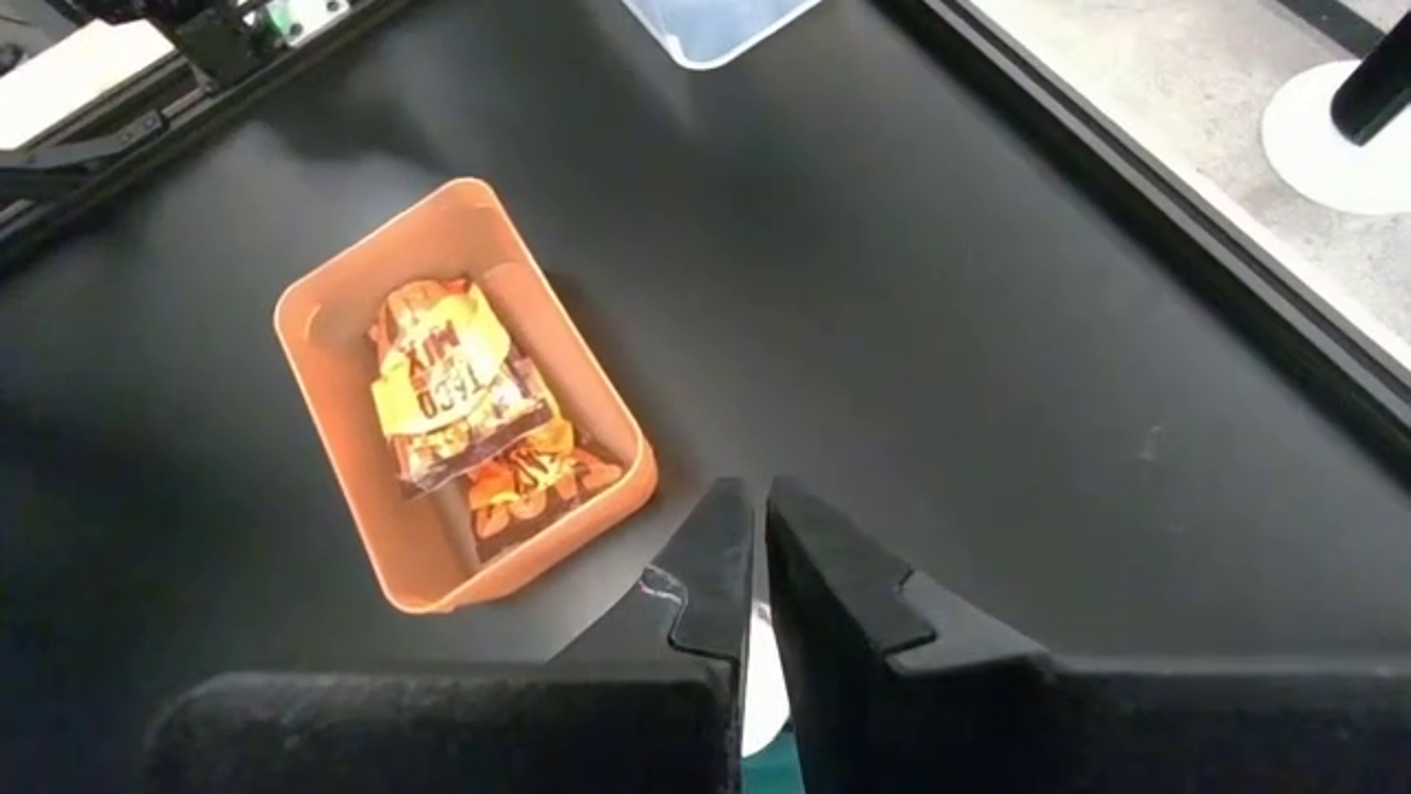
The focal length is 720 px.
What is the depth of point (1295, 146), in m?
1.20
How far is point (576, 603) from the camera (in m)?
0.35
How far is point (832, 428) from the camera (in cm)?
35.5
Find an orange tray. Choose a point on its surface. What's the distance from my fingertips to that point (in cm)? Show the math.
Where the fingertips would meet: pixel (771, 515), depth ≈ 10.9 cm
Orange tray: pixel (453, 239), depth ≈ 38.5 cm
Ahead = object depth − fingertip depth = 38.5 − 10.9 = 27.6 cm
Right of the fingertips ≈ -14.4 cm
Down from the fingertips ≈ -10.1 cm
Distance = √(ahead² + right² + down²) = √(27.6² + (-14.4)² + (-10.1)²) = 32.7 cm
